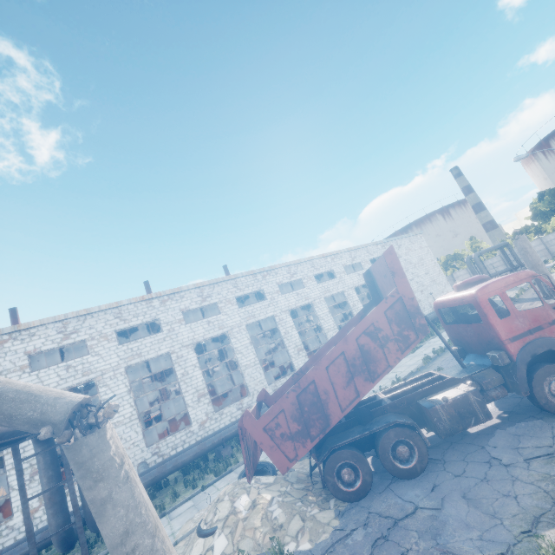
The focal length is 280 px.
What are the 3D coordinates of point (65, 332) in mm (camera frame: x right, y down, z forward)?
(-13299, 3454, 17406)

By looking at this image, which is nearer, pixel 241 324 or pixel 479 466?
pixel 479 466

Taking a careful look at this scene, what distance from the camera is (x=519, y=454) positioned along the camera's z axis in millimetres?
6543

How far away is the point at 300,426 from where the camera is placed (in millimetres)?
7492

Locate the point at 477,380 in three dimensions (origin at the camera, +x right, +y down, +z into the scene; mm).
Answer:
(5661, 2910, 7859)

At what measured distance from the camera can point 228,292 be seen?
2344 centimetres

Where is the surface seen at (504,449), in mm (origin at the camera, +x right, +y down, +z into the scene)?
(5628, 4272, 6887)

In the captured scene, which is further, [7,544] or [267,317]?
[267,317]

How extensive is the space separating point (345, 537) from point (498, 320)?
660cm

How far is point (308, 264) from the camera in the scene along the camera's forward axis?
1129 inches

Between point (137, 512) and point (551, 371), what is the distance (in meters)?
9.74

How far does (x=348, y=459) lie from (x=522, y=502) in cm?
353

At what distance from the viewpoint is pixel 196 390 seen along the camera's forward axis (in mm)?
19469

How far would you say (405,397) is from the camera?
812cm

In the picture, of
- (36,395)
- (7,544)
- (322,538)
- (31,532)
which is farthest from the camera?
(7,544)

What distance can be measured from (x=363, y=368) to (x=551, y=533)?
4.09m

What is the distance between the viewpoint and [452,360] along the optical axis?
15.4 m

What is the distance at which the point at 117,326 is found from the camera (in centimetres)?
1881

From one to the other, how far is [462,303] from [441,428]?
3716 mm

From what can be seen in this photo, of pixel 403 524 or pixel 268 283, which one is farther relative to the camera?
pixel 268 283

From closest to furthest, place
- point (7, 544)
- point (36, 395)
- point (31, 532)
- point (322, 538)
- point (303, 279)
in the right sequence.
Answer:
1. point (36, 395)
2. point (322, 538)
3. point (31, 532)
4. point (7, 544)
5. point (303, 279)

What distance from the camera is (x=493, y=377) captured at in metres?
7.73

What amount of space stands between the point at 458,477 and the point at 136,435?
17.3 m
